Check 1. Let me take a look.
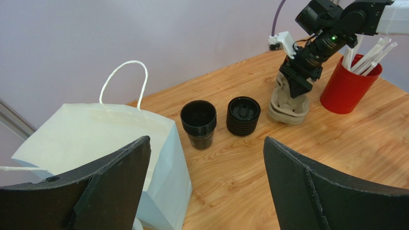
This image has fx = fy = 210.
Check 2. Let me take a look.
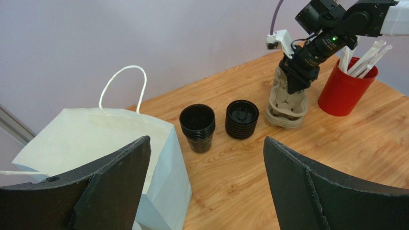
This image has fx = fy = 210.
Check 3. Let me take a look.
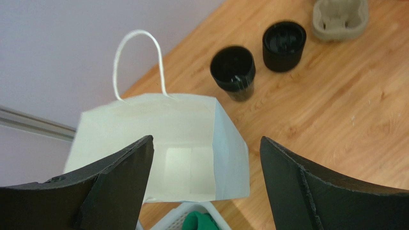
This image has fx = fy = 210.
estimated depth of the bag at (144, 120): 35 cm
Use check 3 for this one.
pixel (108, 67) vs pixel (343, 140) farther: pixel (108, 67)
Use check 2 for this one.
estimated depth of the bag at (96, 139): 34 cm
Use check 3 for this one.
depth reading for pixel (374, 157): 40 cm
